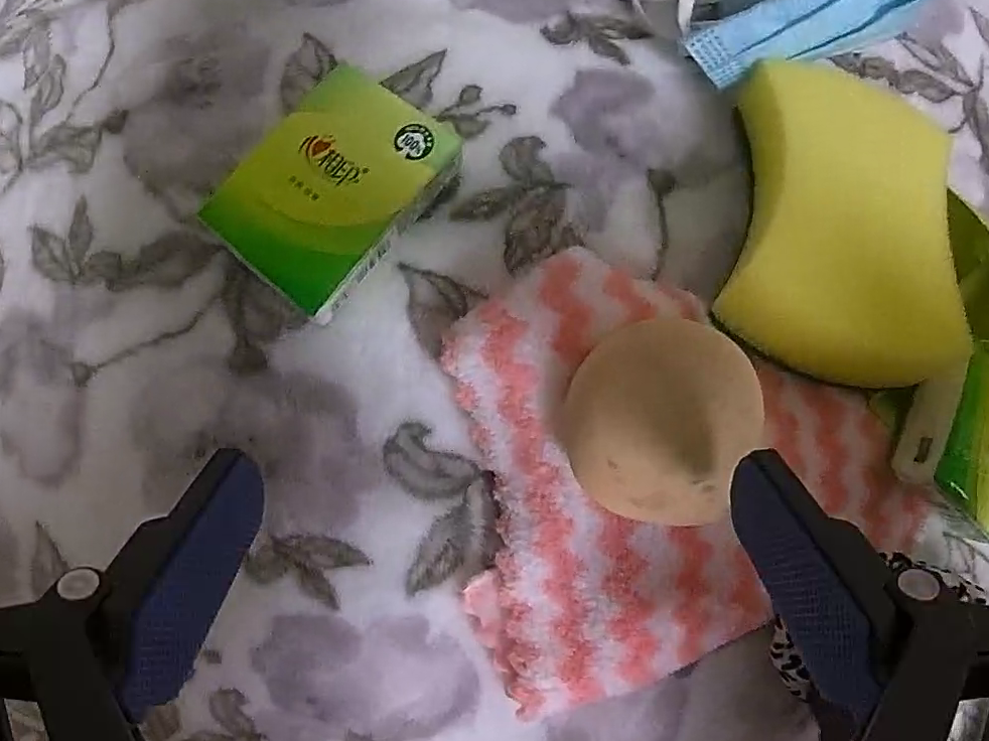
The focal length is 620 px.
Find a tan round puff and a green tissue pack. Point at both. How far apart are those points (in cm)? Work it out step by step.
Tan round puff: pixel (663, 431), depth ≈ 12.9 cm
Green tissue pack: pixel (335, 189), depth ≈ 15.9 cm
Difference across the image ≈ 9.7 cm
Depth difference = 15.9 − 12.9 = 3.0 cm
Total distance = √(difference across the image² + depth difference²) = √(9.7² + 3.0²) = 10.2 cm
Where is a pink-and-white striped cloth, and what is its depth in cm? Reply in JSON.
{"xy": [577, 562], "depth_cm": 14.5}
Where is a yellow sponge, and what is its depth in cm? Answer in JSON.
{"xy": [849, 240], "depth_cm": 14.4}
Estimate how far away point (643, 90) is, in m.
0.196
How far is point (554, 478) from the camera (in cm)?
14.5
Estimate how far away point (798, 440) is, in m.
0.150
